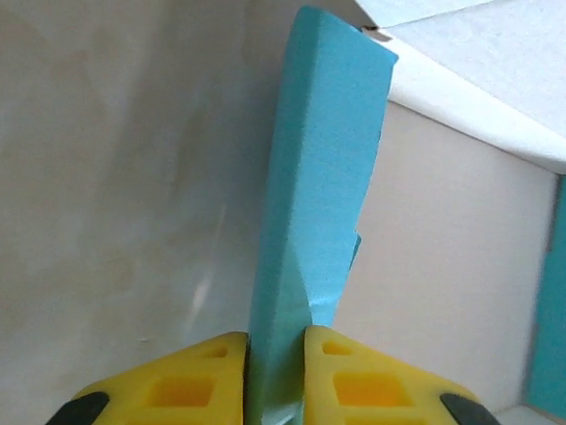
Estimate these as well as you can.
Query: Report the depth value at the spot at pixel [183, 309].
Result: 11.6 cm.
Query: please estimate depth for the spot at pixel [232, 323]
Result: 12.6 cm.
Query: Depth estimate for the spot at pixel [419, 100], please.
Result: 13.3 cm.
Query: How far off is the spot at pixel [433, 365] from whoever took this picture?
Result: 19.4 cm.
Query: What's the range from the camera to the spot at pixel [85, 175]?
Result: 9.4 cm.
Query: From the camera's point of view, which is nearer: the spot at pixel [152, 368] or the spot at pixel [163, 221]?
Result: The spot at pixel [152, 368].
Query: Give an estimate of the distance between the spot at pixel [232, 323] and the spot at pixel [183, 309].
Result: 1.8 cm.
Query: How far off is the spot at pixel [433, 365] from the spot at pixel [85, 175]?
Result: 17.4 cm.
